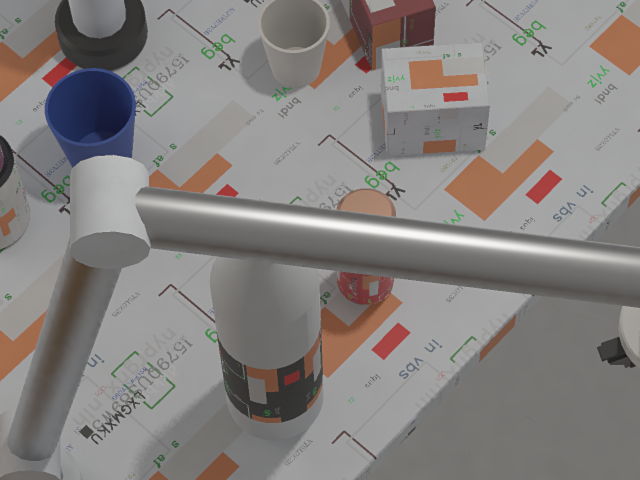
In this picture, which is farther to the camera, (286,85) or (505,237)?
(286,85)

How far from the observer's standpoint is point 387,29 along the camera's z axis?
192.2 centimetres

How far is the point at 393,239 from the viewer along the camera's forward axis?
132.4 cm

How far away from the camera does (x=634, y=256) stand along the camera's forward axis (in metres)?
1.336

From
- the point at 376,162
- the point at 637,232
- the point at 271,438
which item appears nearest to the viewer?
the point at 271,438

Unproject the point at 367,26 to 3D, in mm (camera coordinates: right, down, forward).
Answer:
(46, -205, 1930)

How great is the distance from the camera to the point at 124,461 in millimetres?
1790

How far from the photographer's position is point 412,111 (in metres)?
1.862

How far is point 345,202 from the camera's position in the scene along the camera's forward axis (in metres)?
1.756

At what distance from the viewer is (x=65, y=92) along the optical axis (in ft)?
6.175

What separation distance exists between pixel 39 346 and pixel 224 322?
0.175 meters

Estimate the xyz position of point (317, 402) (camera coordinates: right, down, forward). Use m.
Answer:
(-0.002, 0.144, 1.781)

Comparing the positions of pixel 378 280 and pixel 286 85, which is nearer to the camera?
pixel 378 280

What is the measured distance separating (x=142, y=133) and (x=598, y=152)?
44.1 centimetres

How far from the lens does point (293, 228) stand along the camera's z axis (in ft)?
4.331

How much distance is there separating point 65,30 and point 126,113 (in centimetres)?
12.6

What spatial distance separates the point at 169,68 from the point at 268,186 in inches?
6.59
